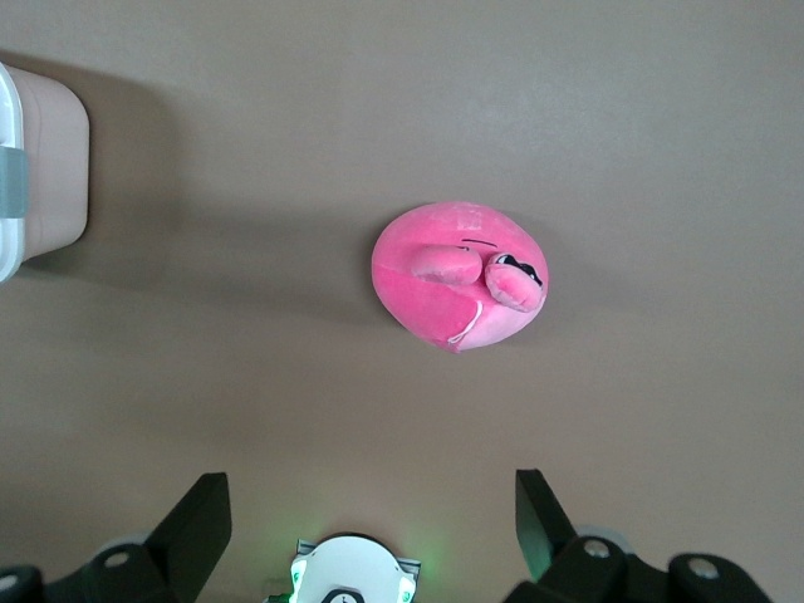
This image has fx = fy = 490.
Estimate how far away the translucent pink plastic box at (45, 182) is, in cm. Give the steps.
Real size: about 18.3 cm
Edge pixels: (45, 77), (45, 253)
Size in pixels = 253 - 77 = 176 px
Depth = focal length * real size / size in pixels = 490 * 18.3 / 176 = 50.9 cm
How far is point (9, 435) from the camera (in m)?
0.700
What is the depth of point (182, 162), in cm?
57.5
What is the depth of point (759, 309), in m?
0.573
